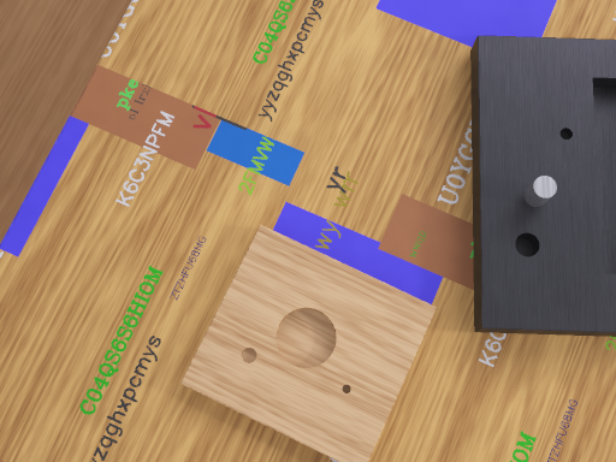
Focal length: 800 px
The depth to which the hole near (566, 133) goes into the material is 0.6 cm.
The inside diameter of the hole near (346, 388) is 0.4 cm.
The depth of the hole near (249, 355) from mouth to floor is 0.3 cm.
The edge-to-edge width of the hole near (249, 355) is 0.8 cm.
